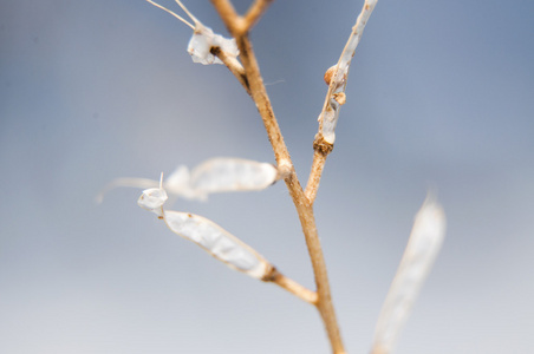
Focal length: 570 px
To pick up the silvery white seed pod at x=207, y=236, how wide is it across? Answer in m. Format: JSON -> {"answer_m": 0.004}
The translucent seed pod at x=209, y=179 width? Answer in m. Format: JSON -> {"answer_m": 0.004}
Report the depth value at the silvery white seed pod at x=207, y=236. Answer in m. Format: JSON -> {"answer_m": 0.076}
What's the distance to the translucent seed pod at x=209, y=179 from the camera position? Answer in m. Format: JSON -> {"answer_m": 0.062}
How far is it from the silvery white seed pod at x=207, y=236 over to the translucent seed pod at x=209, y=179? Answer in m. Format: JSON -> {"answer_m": 0.016}
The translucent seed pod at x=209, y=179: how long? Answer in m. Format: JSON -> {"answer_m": 0.020}
